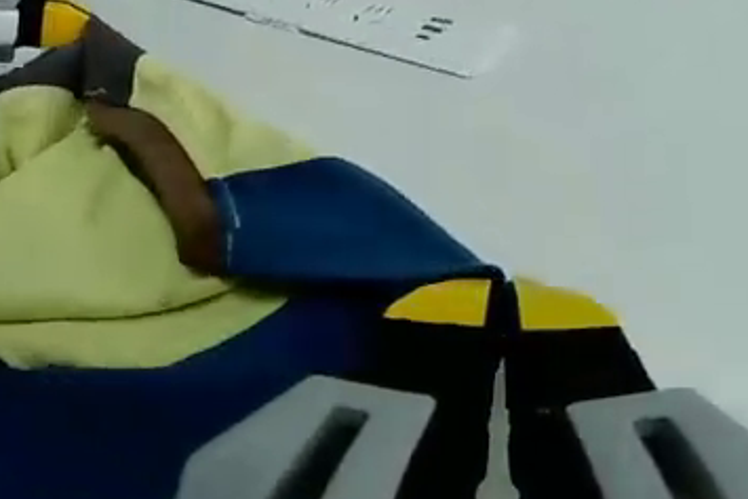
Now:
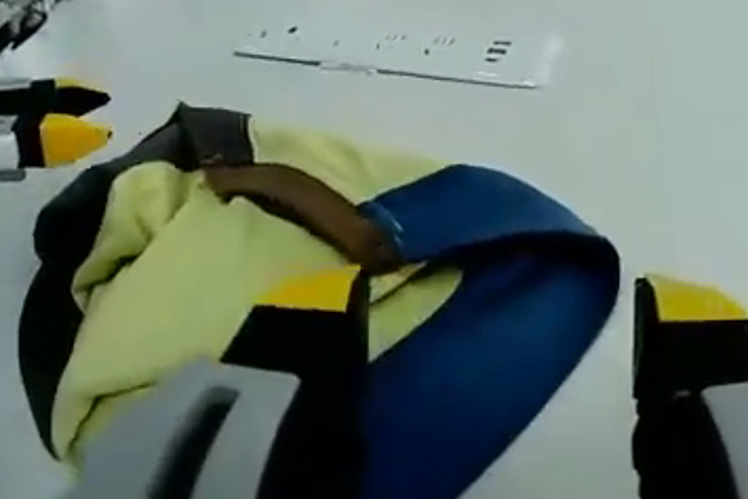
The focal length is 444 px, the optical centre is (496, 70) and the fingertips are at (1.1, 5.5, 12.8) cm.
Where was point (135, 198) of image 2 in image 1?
[6, 124]
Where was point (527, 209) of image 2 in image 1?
[381, 234]
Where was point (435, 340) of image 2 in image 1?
[244, 359]
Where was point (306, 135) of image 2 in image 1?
[187, 87]
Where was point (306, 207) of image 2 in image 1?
[158, 171]
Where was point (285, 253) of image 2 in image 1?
[127, 220]
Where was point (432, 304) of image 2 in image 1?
[249, 317]
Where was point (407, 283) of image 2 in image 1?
[230, 290]
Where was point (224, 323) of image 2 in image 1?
[48, 279]
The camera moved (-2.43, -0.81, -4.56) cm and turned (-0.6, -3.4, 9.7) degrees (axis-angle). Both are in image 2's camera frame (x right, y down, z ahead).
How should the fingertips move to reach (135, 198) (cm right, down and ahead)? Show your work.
Match in image 1: (6, 124)
Lens distortion: too large to triangulate
Depth: about 17.2 cm
Right of the camera: about -19.3 cm
Down from the camera: about 6.9 cm
Offset = (right, down, depth) - fingertips = (-19.3, 6.9, 17.2) - (1.1, 5.5, 12.8) = (-20.4, 1.4, 4.4) cm
If I closed now, would that point be between the fingertips? no
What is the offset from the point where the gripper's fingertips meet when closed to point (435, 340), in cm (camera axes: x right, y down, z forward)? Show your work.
Match in image 1: (244, 359)
Lens distortion: too large to triangulate
Depth: about 13.3 cm
Right of the camera: about -2.1 cm
Down from the camera: about 9.4 cm
Offset = (right, down, depth) - fingertips = (-2.1, 9.4, 13.3) - (1.1, 5.5, 12.8) = (-3.2, 3.9, 0.5) cm
If I closed now, would that point be between the fingertips? no
